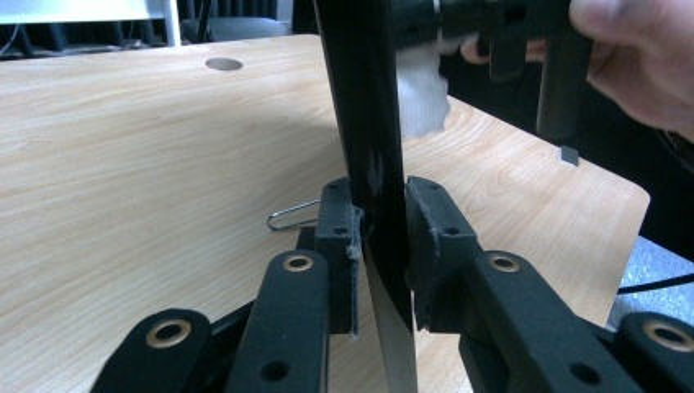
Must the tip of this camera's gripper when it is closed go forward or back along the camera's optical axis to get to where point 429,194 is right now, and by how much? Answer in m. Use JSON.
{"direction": "back", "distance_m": 0.019}

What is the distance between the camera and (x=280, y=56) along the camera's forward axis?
560 millimetres

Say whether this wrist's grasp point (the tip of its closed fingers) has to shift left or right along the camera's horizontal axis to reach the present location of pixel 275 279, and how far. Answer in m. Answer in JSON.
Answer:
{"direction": "left", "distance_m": 0.023}

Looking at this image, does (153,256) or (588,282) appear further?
(588,282)

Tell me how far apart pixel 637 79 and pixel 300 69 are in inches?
16.79

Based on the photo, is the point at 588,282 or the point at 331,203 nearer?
the point at 331,203

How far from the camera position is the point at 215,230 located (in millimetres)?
255

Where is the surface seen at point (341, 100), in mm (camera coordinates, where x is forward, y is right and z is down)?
(76, -1, -21)

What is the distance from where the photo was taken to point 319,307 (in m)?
0.061

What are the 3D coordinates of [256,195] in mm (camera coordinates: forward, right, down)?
(292, -75, -1)

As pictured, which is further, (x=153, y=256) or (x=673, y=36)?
(x=153, y=256)

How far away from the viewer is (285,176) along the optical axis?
1.048 ft

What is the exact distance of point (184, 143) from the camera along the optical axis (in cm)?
33.2

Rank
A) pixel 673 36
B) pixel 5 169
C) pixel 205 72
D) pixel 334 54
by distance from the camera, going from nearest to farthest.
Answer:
pixel 334 54 < pixel 673 36 < pixel 5 169 < pixel 205 72

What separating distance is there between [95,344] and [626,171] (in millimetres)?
1331

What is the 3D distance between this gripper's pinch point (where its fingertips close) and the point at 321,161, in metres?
0.239

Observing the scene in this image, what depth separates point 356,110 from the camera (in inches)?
3.02

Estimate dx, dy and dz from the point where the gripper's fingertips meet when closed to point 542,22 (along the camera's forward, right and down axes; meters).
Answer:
(0.051, 0.082, -0.089)

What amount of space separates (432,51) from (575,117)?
4.11 inches

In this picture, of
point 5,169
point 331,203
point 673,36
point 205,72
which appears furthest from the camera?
point 205,72

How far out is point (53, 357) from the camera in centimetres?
17.3

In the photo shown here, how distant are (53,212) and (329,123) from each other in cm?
26.6

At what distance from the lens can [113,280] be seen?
21.0 cm

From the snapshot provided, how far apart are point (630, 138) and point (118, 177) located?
1.270m

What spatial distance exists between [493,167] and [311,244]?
35.3 cm

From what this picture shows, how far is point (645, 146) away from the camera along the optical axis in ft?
3.329

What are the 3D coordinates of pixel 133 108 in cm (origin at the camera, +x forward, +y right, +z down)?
(36.4, -22.1, -9.1)
